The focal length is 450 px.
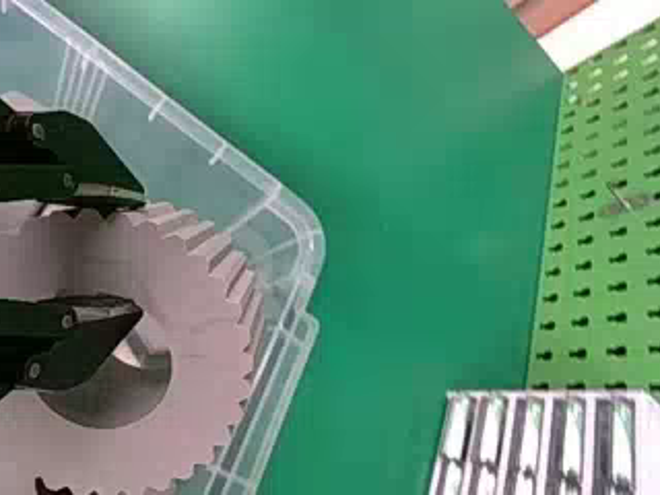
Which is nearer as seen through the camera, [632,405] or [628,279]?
[632,405]

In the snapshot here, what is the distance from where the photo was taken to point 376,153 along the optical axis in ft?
2.02

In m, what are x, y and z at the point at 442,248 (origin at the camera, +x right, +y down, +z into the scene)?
(0.159, 0.002, 0.636)

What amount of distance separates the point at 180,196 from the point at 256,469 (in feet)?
0.70

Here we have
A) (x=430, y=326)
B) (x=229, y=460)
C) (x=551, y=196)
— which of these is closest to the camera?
(x=229, y=460)

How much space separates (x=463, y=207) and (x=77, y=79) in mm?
548

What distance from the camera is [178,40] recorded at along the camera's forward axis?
0.49m

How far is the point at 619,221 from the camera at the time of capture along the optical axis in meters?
0.69

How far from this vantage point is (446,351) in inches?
23.01

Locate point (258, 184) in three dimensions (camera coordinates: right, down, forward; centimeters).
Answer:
(-5.1, -4.5, 31.8)

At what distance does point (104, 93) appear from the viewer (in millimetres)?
288

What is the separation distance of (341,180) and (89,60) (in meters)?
0.34

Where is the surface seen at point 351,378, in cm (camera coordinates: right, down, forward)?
(2.4, 14.5, 49.1)

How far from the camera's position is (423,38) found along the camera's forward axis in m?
0.75

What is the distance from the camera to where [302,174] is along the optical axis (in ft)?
1.75

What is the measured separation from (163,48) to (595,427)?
568 mm

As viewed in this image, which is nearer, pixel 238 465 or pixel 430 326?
pixel 238 465

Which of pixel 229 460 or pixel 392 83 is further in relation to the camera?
pixel 392 83

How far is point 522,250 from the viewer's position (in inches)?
29.41

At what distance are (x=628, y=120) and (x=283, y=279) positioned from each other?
77.6 cm

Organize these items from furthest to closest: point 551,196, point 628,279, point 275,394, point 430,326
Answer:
point 551,196 > point 628,279 > point 430,326 > point 275,394

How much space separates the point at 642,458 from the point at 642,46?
85.1 centimetres

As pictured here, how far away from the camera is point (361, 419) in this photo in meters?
0.48
